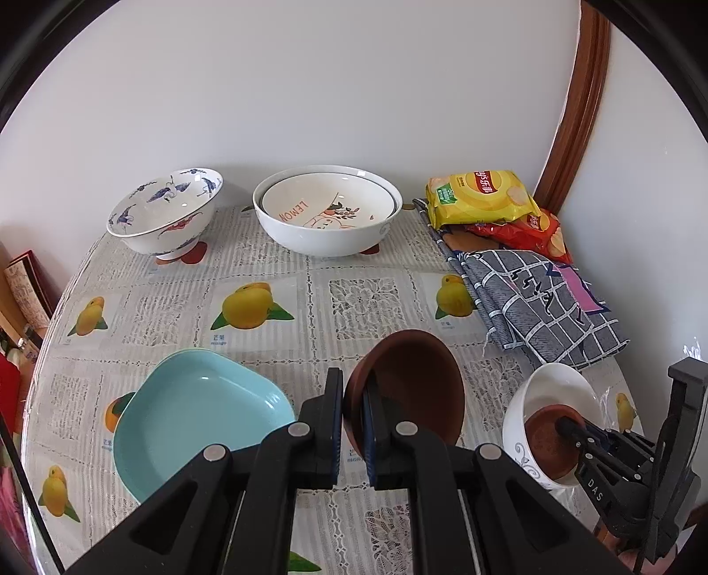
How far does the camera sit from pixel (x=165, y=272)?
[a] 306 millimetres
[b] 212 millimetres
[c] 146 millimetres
a

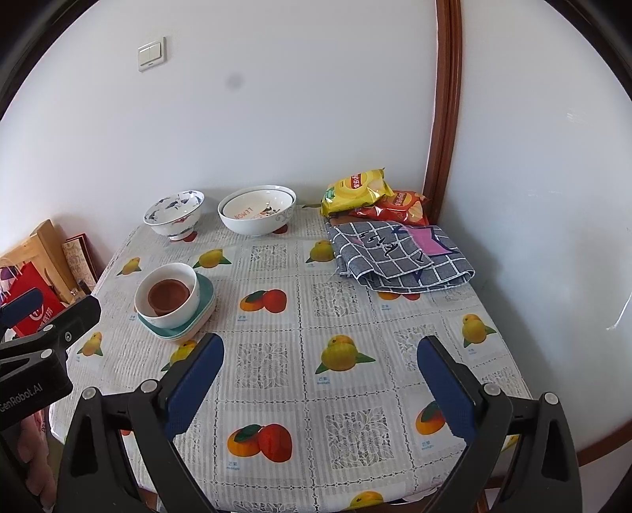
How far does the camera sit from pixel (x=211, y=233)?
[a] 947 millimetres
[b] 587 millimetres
b

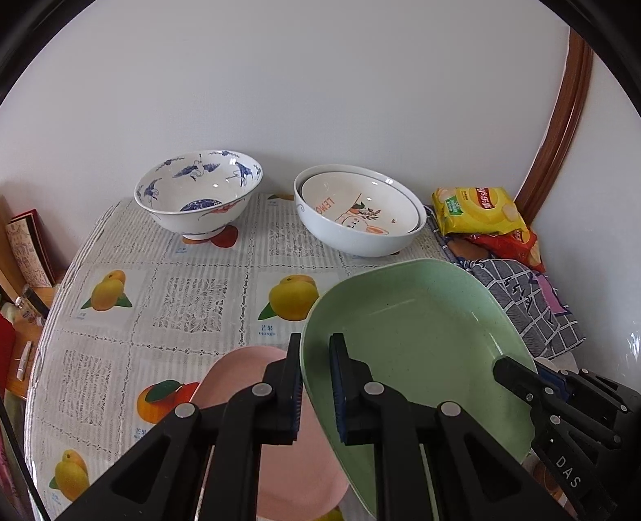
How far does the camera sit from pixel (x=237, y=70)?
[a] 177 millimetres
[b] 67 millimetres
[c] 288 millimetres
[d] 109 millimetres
c

